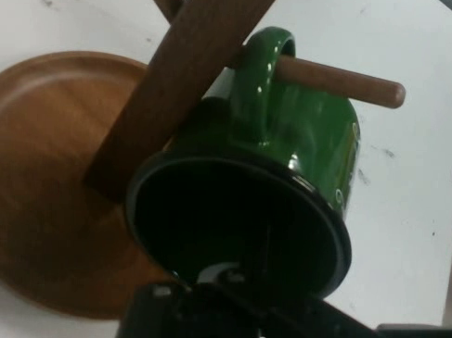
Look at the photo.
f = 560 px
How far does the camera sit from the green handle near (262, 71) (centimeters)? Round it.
About 20cm
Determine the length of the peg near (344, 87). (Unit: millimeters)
About 47mm
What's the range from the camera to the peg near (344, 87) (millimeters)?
About 198mm
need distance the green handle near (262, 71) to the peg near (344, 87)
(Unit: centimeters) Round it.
About 3cm
